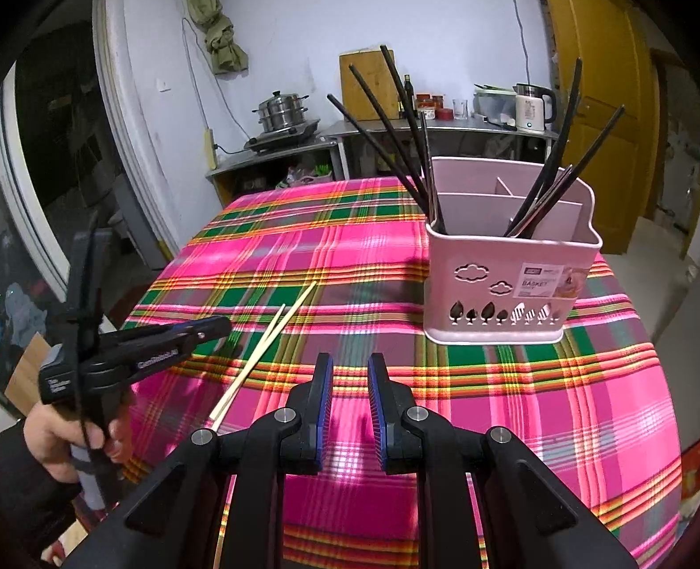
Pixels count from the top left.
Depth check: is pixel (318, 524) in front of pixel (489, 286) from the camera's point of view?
yes
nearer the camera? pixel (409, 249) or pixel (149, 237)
pixel (409, 249)
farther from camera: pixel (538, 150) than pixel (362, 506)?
yes
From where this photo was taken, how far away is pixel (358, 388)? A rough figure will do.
around 22 centimetres
